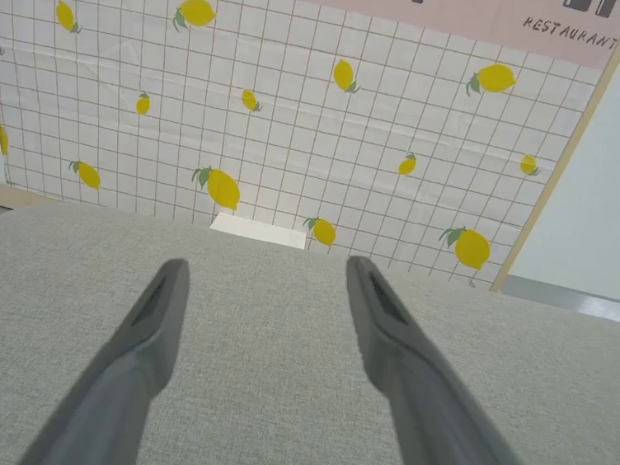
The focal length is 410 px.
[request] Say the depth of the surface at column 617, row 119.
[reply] 99.8 cm.
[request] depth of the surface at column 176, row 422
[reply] It's 21.5 cm away.
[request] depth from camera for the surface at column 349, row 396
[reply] Close to 26.2 cm.
